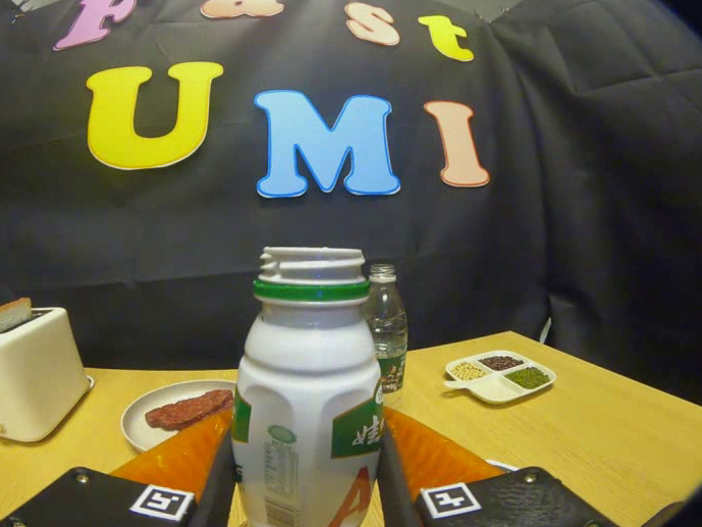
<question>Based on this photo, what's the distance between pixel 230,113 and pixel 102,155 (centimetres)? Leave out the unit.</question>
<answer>30.1</answer>
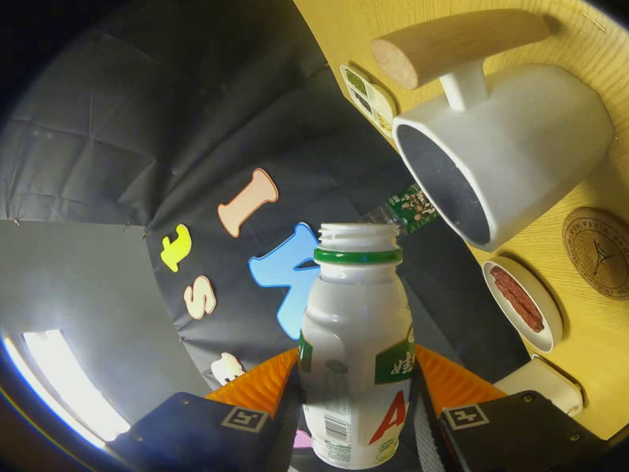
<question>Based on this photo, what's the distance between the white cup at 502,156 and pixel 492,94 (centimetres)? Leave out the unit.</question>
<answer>2.8</answer>
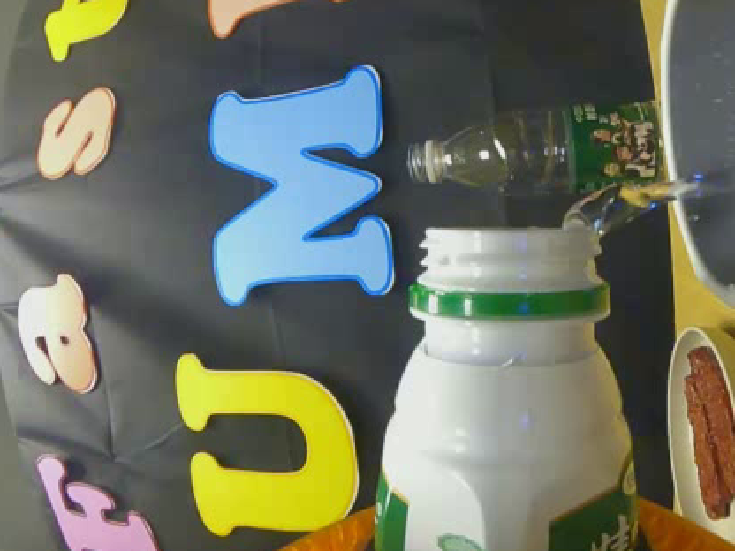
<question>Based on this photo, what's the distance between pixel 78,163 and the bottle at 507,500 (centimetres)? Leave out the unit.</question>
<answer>110.0</answer>
